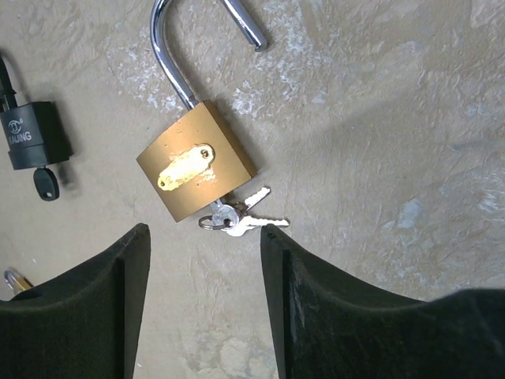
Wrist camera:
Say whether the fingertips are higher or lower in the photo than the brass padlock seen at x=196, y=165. lower
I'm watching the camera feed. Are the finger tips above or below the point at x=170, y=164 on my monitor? below
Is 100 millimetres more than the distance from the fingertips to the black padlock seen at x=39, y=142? no
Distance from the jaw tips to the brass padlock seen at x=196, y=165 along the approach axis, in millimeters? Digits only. 55
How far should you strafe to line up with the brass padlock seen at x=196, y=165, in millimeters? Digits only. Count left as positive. 5
